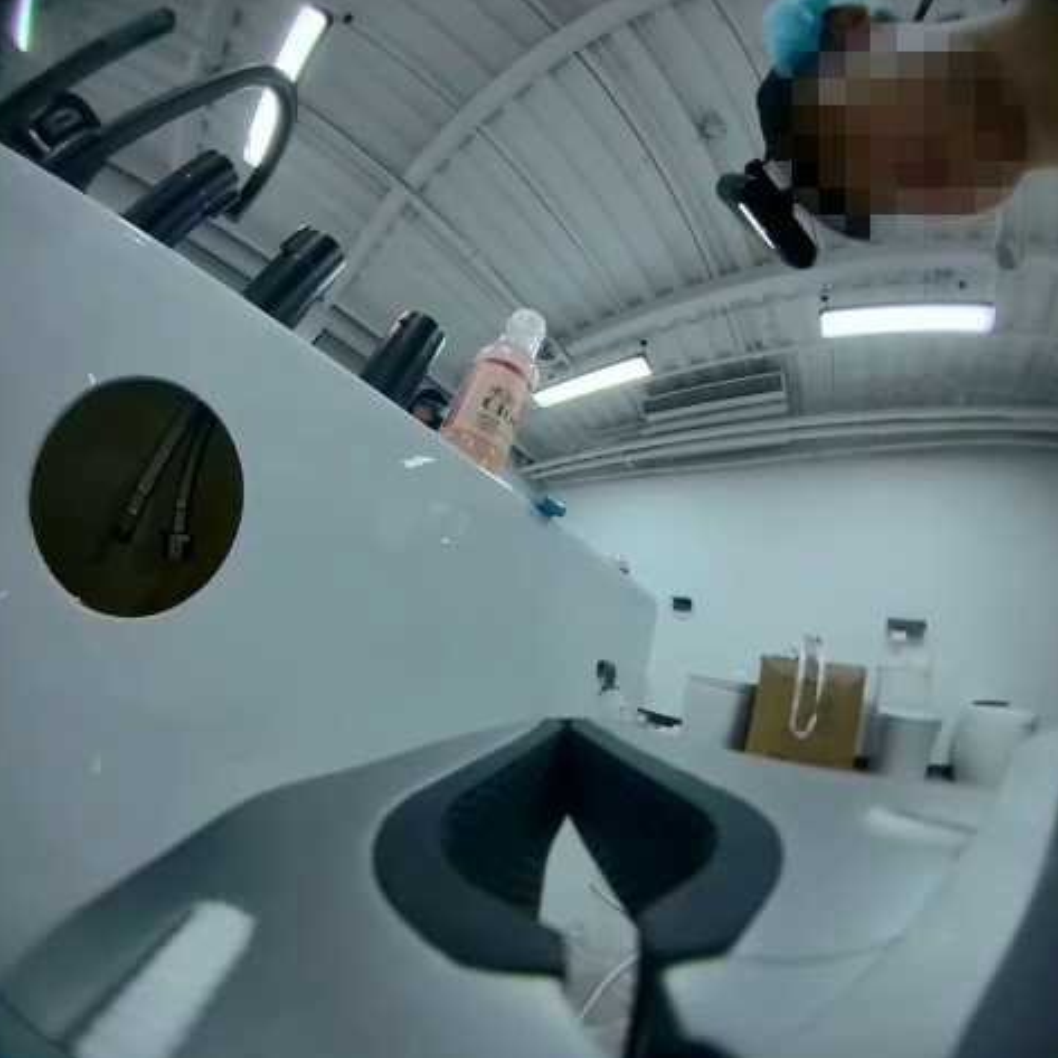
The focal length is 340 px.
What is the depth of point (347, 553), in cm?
17.0
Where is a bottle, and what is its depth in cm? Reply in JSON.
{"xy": [490, 403], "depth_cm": 25.9}
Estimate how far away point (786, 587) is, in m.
2.311
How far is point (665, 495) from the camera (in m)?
3.291
